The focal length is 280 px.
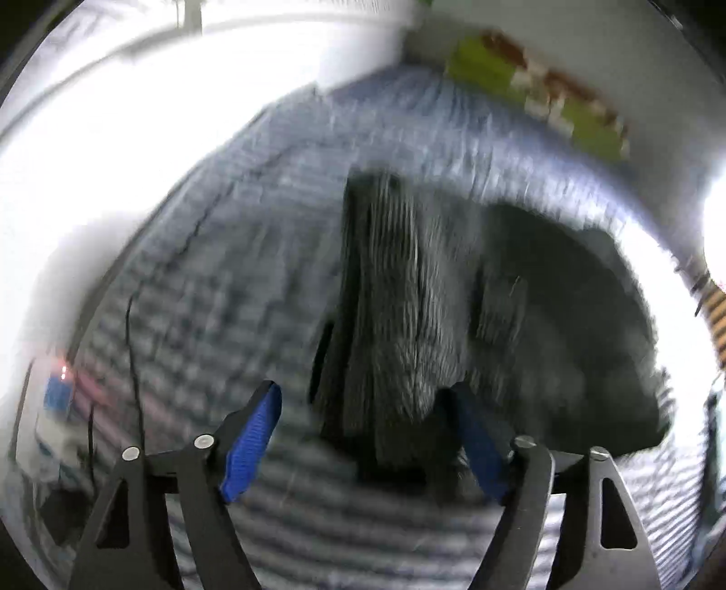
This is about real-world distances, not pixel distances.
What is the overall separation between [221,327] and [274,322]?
58mm

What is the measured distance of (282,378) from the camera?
252 mm

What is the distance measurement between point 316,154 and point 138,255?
32.4 cm

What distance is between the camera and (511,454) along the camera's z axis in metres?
0.07

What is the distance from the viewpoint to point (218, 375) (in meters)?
0.24

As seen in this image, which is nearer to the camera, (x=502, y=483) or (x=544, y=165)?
(x=502, y=483)

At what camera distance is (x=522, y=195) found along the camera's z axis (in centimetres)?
46.7

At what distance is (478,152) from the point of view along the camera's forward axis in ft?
1.76

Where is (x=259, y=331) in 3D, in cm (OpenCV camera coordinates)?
(-10.4, 2.5, 27.2)

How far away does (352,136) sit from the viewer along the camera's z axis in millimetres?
473

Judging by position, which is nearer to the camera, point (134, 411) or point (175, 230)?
point (134, 411)

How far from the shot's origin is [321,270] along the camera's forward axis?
31.2cm

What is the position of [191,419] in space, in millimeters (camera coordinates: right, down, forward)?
(-163, 107, 219)

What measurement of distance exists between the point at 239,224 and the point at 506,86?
1172 millimetres

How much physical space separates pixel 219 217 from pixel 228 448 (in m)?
0.35

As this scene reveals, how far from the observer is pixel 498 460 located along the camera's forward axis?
2.64 inches

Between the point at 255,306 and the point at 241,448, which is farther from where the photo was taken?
the point at 255,306

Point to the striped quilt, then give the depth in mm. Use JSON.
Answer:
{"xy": [204, 295], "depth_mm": 282}

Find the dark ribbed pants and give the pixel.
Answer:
(395, 295)
